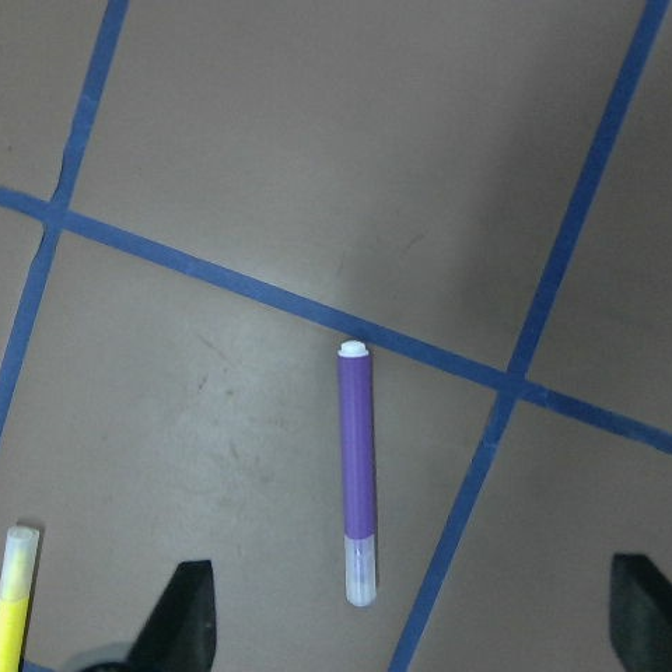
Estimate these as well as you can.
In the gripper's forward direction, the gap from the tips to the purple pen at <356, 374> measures 162 millimeters.
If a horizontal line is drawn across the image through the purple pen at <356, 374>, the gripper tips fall below it.
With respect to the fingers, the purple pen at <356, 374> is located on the left.
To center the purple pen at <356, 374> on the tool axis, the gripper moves 15 millimeters left and 22 millimeters up.
